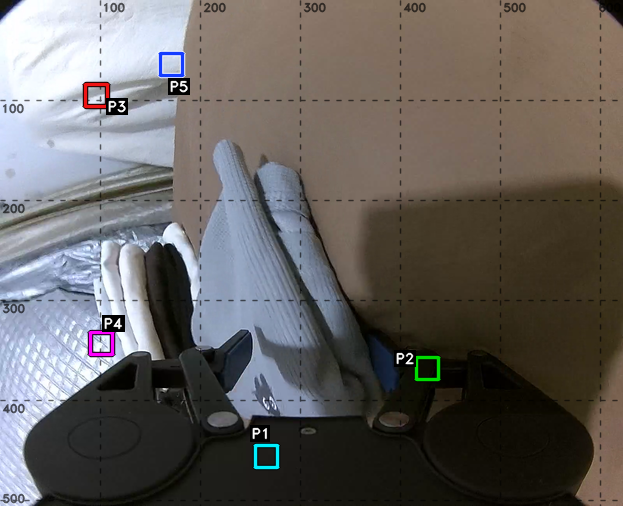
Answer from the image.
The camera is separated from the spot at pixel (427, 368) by 0.082 metres.
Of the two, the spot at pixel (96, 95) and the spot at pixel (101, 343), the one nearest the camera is the spot at pixel (96, 95).
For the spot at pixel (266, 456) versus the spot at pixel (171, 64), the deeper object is the spot at pixel (171, 64).
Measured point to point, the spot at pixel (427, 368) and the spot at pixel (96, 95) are 0.931 metres apart.
